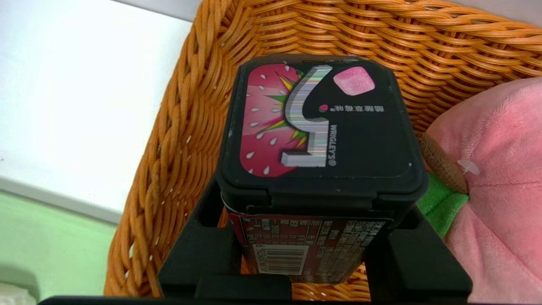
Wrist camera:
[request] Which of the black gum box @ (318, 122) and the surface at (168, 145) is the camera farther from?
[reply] the surface at (168, 145)
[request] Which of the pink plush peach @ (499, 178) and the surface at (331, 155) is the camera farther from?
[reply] the pink plush peach @ (499, 178)
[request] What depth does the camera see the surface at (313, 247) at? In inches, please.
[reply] approx. 3.6in
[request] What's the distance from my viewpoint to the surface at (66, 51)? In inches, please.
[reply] approx. 9.1in
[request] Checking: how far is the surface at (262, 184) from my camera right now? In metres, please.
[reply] approx. 0.067m
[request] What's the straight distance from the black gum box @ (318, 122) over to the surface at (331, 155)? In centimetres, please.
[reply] approx. 1.1cm
